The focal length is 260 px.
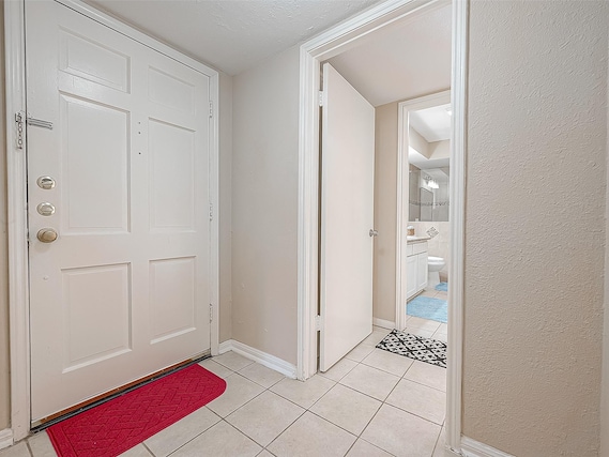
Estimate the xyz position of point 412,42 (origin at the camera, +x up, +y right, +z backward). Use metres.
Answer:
(1.15, 0.68, -1.58)

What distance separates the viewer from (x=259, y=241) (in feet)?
6.21

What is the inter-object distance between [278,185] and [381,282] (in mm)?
1421

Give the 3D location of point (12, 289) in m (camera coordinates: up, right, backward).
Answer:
(-0.27, -1.27, -1.22)

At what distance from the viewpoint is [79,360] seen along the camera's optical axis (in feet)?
4.64

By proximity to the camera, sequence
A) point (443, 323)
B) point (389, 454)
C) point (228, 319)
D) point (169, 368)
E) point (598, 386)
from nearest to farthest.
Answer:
point (598, 386), point (389, 454), point (169, 368), point (228, 319), point (443, 323)

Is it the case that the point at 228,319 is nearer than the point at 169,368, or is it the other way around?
the point at 169,368

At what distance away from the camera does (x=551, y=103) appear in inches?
34.7

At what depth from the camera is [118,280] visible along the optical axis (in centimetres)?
155

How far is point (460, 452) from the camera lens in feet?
3.47

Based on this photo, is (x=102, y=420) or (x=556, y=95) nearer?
(x=556, y=95)

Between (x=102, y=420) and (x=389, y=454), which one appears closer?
(x=389, y=454)

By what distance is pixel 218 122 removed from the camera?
1.97m

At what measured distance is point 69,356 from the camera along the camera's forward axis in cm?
138

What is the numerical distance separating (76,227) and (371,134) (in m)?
2.14

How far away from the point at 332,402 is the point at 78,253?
5.08 feet

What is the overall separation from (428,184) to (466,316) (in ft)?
15.1

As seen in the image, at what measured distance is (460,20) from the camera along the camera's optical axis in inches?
40.7

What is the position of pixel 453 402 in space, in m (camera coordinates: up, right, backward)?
(-0.74, 0.64, -1.08)

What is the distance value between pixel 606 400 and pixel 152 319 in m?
2.10

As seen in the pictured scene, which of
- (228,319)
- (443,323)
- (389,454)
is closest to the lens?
(389,454)

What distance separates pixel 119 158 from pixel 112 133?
0.45ft

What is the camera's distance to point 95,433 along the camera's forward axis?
125cm
